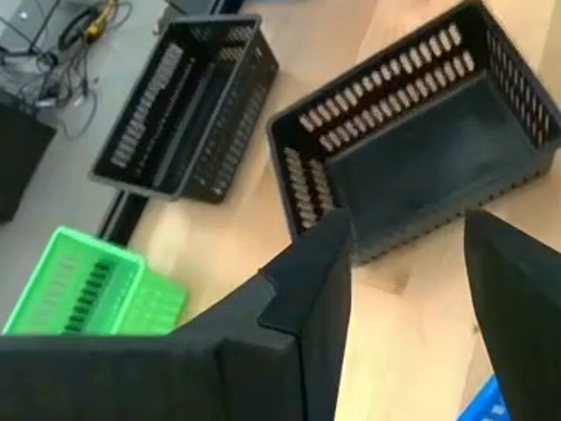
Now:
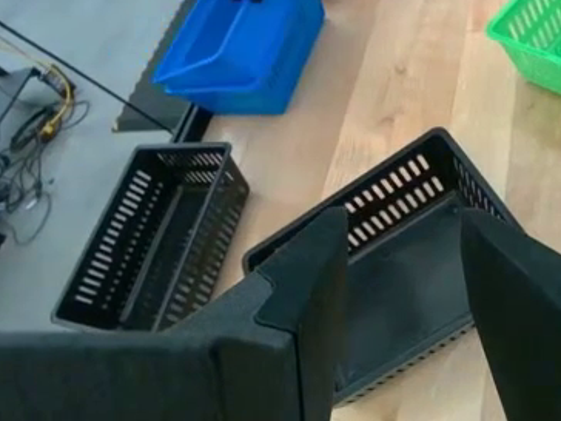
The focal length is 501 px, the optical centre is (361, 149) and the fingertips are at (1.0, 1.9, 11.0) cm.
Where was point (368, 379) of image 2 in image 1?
[383, 240]
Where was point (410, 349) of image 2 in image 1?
[426, 215]
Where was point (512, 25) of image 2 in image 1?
out of view
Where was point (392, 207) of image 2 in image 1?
[419, 82]
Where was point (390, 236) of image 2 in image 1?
[416, 114]
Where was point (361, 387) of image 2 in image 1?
[375, 251]
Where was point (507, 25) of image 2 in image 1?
out of view
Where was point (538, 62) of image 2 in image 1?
out of view
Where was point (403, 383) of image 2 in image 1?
[417, 249]
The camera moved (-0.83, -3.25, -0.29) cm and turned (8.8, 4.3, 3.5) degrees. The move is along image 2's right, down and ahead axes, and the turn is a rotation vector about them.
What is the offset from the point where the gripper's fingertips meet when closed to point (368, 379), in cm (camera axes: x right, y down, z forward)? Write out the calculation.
In image 1: (383, 240)
Lens distortion: small
With the camera's turn undone = (383, 240) rotated by (-8.8, -4.3, -3.5) degrees = (354, 322)
Disparity in y = 322 - 379 = -57 px
Pixels from centre = 322 - 149 = 173 px
Depth = (focal length * move down - pixels from centre * move ahead) / disparity = (501 * (-3.25) - 173 * (-0.29)) / (-57) = (-1628.25 - (-50.17)) / (-57) = -1578.08 / (-57) = 27.7 cm
Right of the camera = (x - centre x) * depth / focal length = (368 - 361) * 27.7 / 501 = 0.4 cm
Down from the camera = (y - centre y) * depth / focal length = (379 - 149) * 27.7 / 501 = 12.7 cm
From the fingertips = (right, down, depth) - fingertips = (0.4, 12.7, 27.7) - (1.0, 1.9, 11.0) = (-0.6, 10.8, 16.7) cm
Would the fingertips close on that exact spot? no
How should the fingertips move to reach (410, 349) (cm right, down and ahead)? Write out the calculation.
In image 1: (426, 215)
Lens distortion: small
With the camera's turn undone = (426, 215) rotated by (-8.8, -4.3, -3.5) degrees = (396, 292)
Disparity in y = 292 - 349 = -57 px
Pixels from centre = 292 - 149 = 143 px
Depth = (focal length * move down - pixels from centre * move ahead) / disparity = (501 * (-3.25) - 143 * (-0.29)) / (-57) = (-1628.25 - (-41.47)) / (-57) = -1586.78 / (-57) = 27.8 cm
Right of the camera = (x - centre x) * depth / focal length = (410 - 361) * 27.8 / 501 = 2.7 cm
Down from the camera = (y - centre y) * depth / focal length = (349 - 149) * 27.8 / 501 = 11.1 cm
From the fingertips = (right, down, depth) - fingertips = (2.7, 11.1, 27.8) - (1.0, 1.9, 11.0) = (1.7, 9.2, 16.8) cm
Would the fingertips close on that exact spot? no
